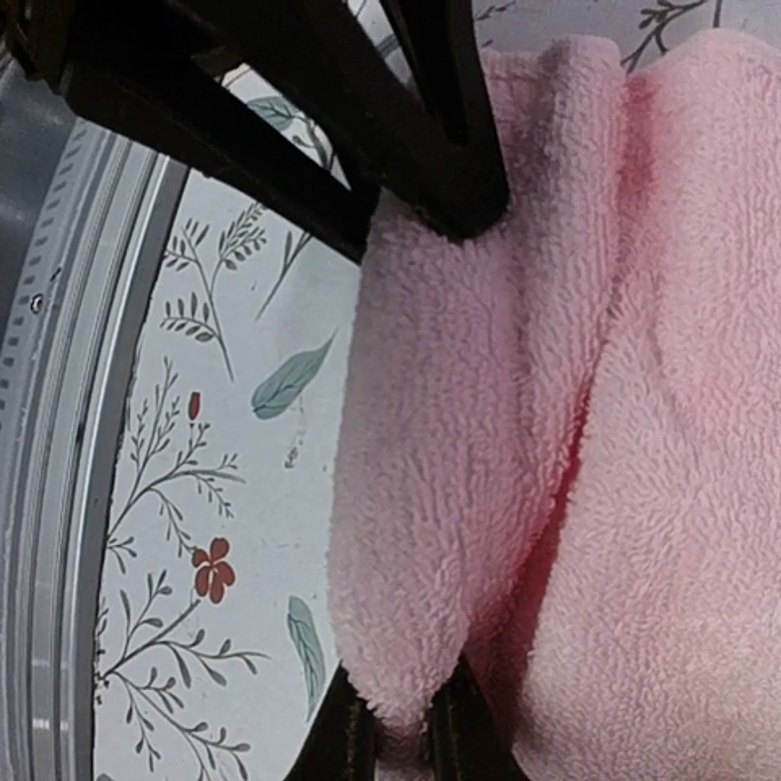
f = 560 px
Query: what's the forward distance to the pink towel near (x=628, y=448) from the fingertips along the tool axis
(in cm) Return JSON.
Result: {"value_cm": 1.1}
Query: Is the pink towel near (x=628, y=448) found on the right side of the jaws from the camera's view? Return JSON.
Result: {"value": true}
